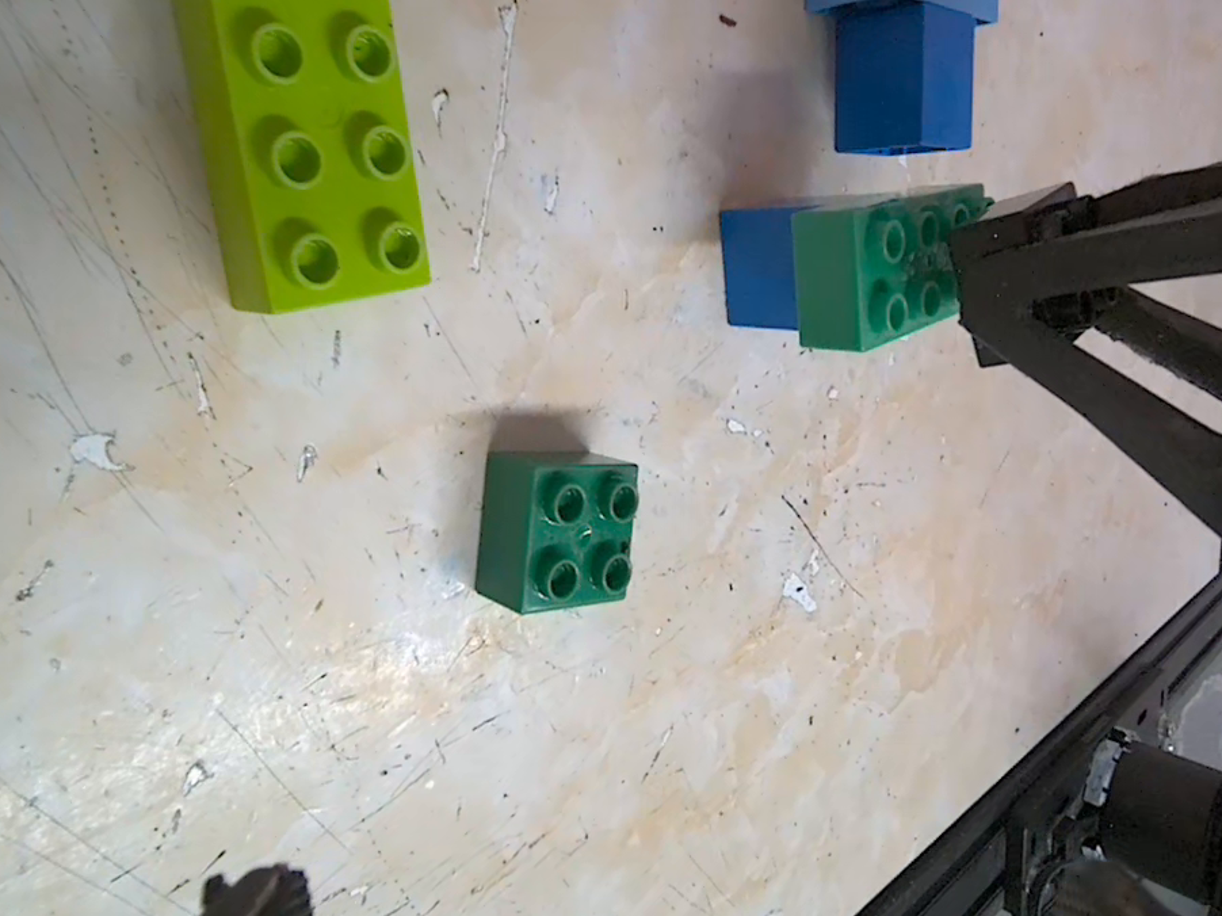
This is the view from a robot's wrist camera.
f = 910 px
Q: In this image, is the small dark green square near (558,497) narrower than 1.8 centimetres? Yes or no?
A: No
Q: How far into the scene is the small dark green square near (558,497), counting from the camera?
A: Maybe 19.9 centimetres.
